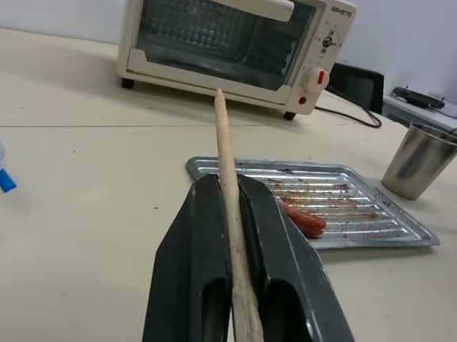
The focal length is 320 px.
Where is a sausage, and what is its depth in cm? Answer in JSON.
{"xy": [311, 225], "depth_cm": 24.4}
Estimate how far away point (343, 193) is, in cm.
34.3
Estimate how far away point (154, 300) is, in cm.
5.8
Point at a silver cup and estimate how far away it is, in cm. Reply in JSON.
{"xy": [427, 148], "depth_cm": 36.9}
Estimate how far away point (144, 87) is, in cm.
48.8
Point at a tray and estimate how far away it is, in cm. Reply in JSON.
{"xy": [362, 217], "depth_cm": 30.7}
